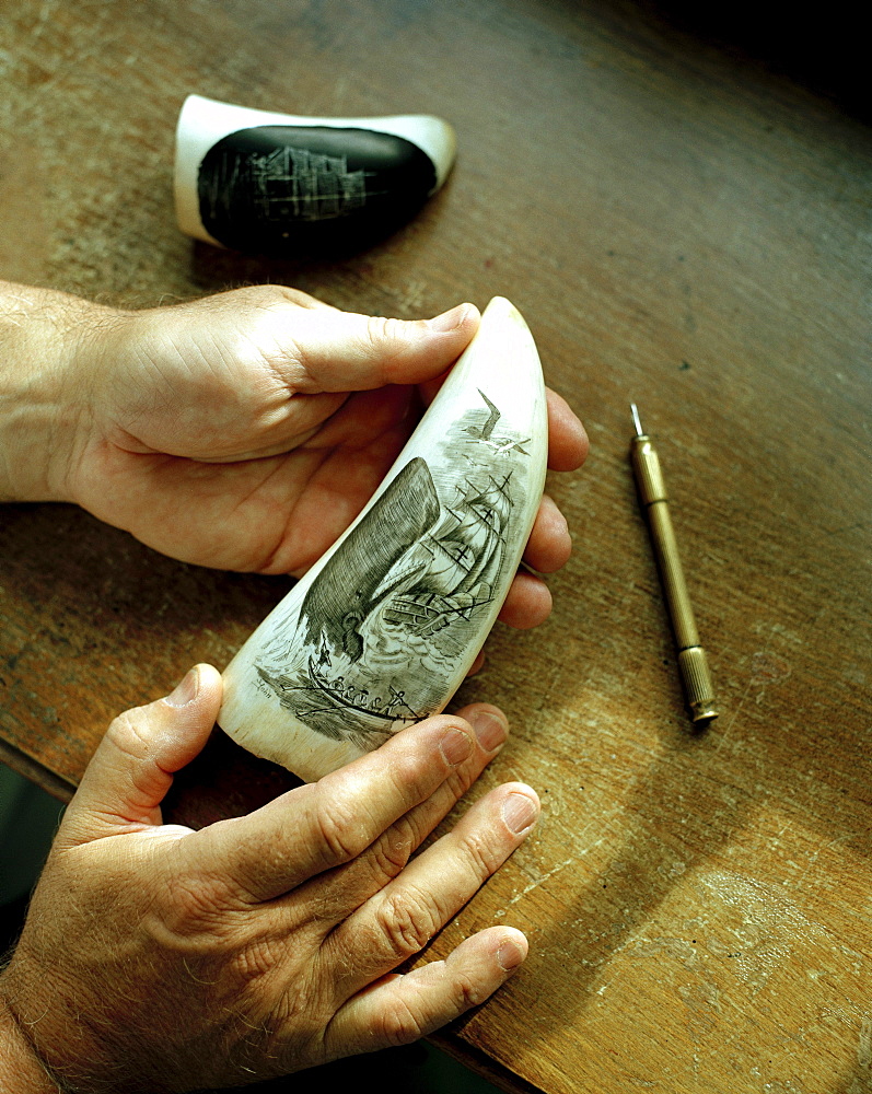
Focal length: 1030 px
Looking at the scrimshaw whale tooth at [405, 572] and the knurled metal grip at [672, 581], the one further back is the knurled metal grip.
Between the scrimshaw whale tooth at [405, 572] and the knurled metal grip at [672, 581], the distance is 10.5 cm.
The object referred to as the knurled metal grip at [672, 581] is roughly 10.1 cm long.
A ruler laid along the scrimshaw whale tooth at [405, 572] would read about 14.5 cm.
